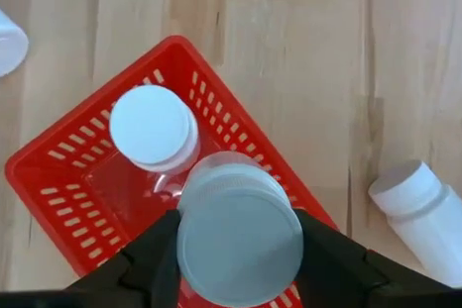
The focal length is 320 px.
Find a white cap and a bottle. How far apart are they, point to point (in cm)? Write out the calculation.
White cap: at (407, 185), depth ≈ 18.0 cm
Bottle: at (441, 232), depth ≈ 17.8 cm
Offset across the image ≈ 3.1 cm
Depth offset = 18.0 - 17.8 = 0.2 cm
Distance = √(offset across the image² + depth offset²) = √(3.1² + 0.2²) = 3.1 cm
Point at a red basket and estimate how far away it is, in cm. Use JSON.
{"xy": [90, 199], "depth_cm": 20.5}
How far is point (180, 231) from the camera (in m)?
0.088
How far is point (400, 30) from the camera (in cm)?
22.0
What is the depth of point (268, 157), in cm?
16.2
